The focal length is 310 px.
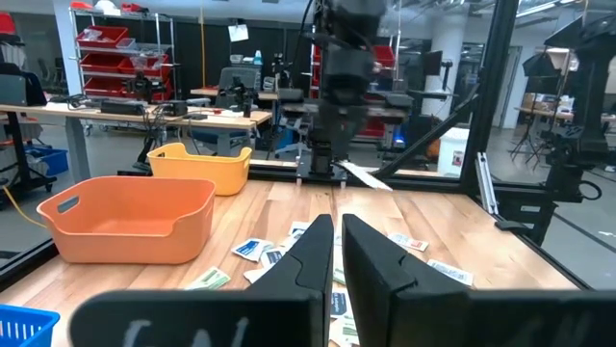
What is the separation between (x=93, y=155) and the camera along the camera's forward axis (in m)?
3.35

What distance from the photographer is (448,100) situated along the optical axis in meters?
4.04

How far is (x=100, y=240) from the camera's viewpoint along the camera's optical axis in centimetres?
38.6

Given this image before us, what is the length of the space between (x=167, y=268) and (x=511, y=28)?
78.3 cm

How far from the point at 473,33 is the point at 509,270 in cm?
450.1

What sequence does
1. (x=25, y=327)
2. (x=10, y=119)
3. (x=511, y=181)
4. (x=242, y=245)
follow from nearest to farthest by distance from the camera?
(x=25, y=327)
(x=242, y=245)
(x=511, y=181)
(x=10, y=119)

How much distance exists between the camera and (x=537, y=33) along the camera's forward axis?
466.4 cm

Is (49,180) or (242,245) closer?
(242,245)

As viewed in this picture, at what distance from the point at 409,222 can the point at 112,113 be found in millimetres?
2126

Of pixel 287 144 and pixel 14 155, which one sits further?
pixel 287 144

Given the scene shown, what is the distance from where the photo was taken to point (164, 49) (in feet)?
14.69

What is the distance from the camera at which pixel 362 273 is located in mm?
79

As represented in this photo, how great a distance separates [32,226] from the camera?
213.0 centimetres

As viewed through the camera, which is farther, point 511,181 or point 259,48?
point 259,48

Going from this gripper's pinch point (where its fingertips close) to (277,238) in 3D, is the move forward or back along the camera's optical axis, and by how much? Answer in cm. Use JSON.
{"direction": "forward", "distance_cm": 39.4}

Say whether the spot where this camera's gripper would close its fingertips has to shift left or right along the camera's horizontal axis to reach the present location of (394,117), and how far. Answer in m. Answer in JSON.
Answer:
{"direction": "right", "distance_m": 0.109}

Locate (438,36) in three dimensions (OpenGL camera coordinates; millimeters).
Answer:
(1706, 1869, -4129)

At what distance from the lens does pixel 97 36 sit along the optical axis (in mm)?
4228

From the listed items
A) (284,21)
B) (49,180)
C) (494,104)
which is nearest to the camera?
(494,104)

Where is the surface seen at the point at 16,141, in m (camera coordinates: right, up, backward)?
(-2.286, 0.273, -2.401)

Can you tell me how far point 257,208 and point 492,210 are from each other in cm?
49.7

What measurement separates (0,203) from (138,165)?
1.87 metres

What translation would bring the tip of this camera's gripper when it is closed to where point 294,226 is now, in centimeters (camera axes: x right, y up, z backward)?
(-3.9, -6.9, -43.4)

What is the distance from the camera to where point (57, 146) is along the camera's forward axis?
11.192 feet

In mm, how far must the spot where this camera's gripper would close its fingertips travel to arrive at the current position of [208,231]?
393

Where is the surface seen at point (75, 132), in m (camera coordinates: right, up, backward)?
(-1.902, 0.355, -2.496)

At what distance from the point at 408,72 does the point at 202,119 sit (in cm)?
307.9
